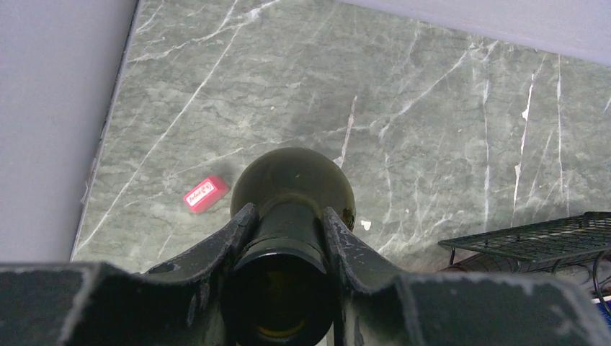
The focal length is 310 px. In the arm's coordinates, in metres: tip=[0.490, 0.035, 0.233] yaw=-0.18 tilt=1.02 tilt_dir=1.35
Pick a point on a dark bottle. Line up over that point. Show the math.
Dark bottle: pixel (292, 180)
Spot straight below the gripper: (288, 213)
Offset right in the picture ≈ 0.000 m
Offset up in the picture ≈ 0.016 m
Picture right, in the arm's axes = (cos(yaw), sin(yaw)) = (cos(-0.18), sin(-0.18)) = (0.984, -0.179)
Picture up, in the arm's axes = (-sin(yaw), cos(yaw)) = (0.179, 0.984)
Move = offset right × picture right + offset up × picture up = 0.000 × (0.984, -0.179) + 0.016 × (0.179, 0.984) = (0.003, 0.016) m
Target = tip + move = (0.490, 0.035) + (0.003, 0.016) = (0.493, 0.051) m
Length of the move = √(0.003² + 0.016²) = 0.016 m
Lined up already (within 0.02 m)? 0.016 < 0.02, so yes
